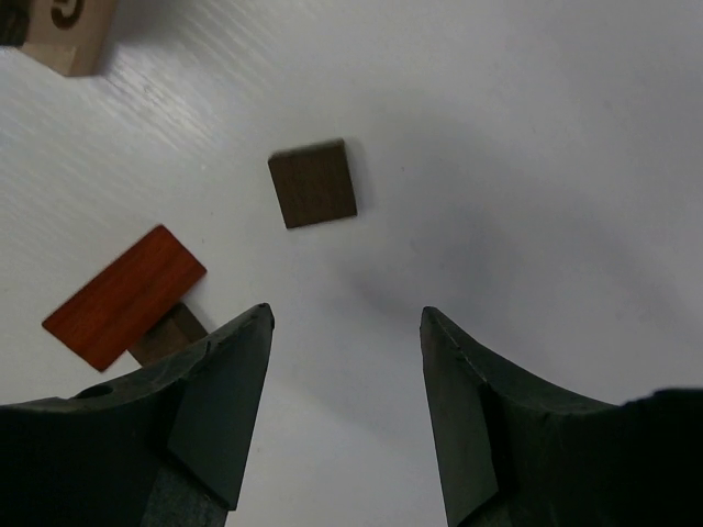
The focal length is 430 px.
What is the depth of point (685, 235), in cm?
19.7
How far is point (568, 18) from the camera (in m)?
0.16
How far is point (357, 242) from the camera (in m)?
0.19
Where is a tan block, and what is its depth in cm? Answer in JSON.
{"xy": [71, 33], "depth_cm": 13.5}
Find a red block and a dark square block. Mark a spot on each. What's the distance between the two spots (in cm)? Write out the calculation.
Red block: pixel (123, 296), depth ~ 17.4 cm
Dark square block: pixel (313, 183), depth ~ 16.7 cm
Difference across the image ~ 9.0 cm
Depth difference = 17.4 - 16.7 = 0.7 cm
Total distance = sqrt(difference across the image**2 + depth difference**2) = sqrt(9.0**2 + 0.7**2) = 9.0 cm
